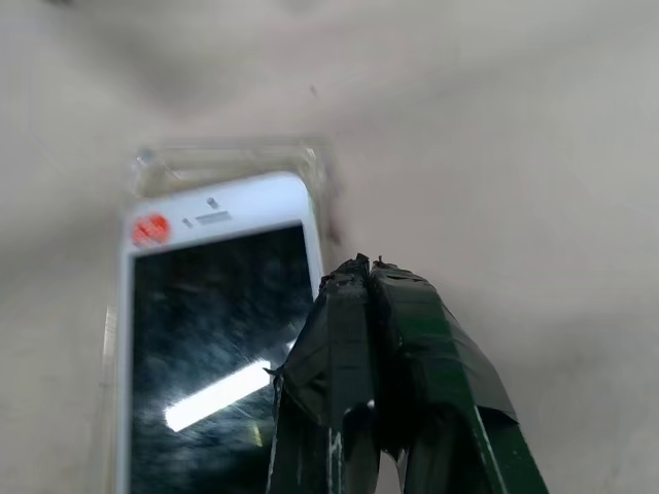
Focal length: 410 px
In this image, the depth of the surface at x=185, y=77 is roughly 14 centimeters.
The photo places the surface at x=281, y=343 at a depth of 11 centimeters.
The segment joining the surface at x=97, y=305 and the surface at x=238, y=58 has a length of 9 centimeters.
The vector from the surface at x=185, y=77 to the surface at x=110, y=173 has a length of 4 centimeters.
